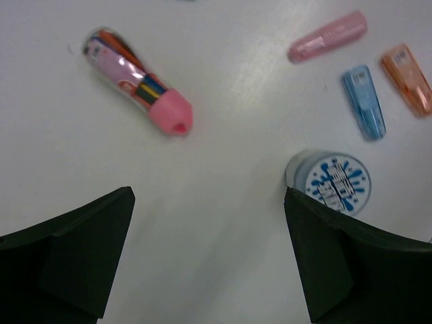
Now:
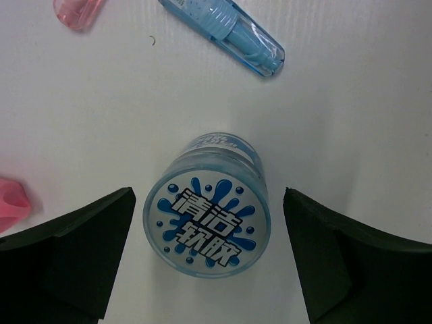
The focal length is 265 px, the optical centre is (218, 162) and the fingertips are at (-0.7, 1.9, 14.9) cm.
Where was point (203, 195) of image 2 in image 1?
[345, 171]
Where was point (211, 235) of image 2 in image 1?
[335, 193]
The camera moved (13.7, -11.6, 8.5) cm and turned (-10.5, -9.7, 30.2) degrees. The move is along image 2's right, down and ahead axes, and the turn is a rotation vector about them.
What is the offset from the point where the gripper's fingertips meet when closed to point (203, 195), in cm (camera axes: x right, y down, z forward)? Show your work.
Match in image 1: (345, 171)
Lens distortion: small
With the camera's turn undone = (345, 171) rotated by (10.5, 9.7, -30.2) degrees = (381, 35)
Disparity in x = 381 - 203 = 178 px
Pixels from centre = 381 - 218 = 163 px
Depth = (focal length * move right - pixels from centre * move ahead) / disparity = (265 * 13.7 - 163 * 8.5) / 178 = (3630.5 - 1385.5) / 178 = 2245 / 178 = 12.6 cm
Right of the camera = (x - centre x) * depth / focal length = (203 - 218) * 12.6 / 265 = -0.7 cm
Down from the camera = (y - centre y) * depth / focal length = (195 - 162) * 12.6 / 265 = 1.6 cm
From the fingertips = (right, down, depth) - fingertips = (-0.7, 1.6, 12.6) - (-0.7, 1.9, 14.9) = (0.0, -0.3, -2.3) cm
Between the fingers? no
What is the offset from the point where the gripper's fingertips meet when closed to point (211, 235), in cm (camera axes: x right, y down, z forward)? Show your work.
Match in image 1: (335, 193)
Lens distortion: small
With the camera's turn undone = (335, 193) rotated by (10.5, 9.7, -30.2) degrees = (381, 64)
Disparity in y = 64 - 235 = -171 px
Pixels from centre = 64 - 162 = -98 px
Depth = (focal length * move down - pixels from centre * move ahead) / disparity = (265 * (-11.6) - (-98) * 8.5) / (-171) = (-3074 - (-833)) / (-171) = -2241 / (-171) = 13.1 cm
Right of the camera = (x - centre x) * depth / focal length = (211 - 218) * 13.1 / 265 = -0.3 cm
Down from the camera = (y - centre y) * depth / focal length = (235 - 162) * 13.1 / 265 = 3.6 cm
From the fingertips = (right, down, depth) - fingertips = (-0.3, 3.6, 13.1) - (-0.7, 1.9, 14.9) = (0.4, 1.7, -1.8) cm
Between the fingers? maybe
